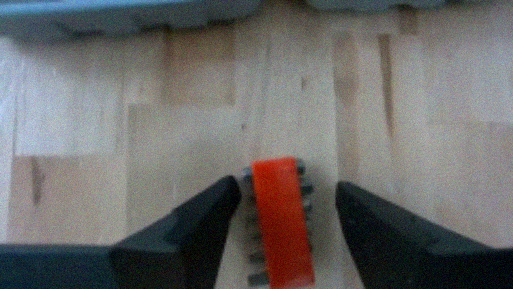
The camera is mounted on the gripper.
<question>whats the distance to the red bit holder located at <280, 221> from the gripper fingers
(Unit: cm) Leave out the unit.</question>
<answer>1.9</answer>
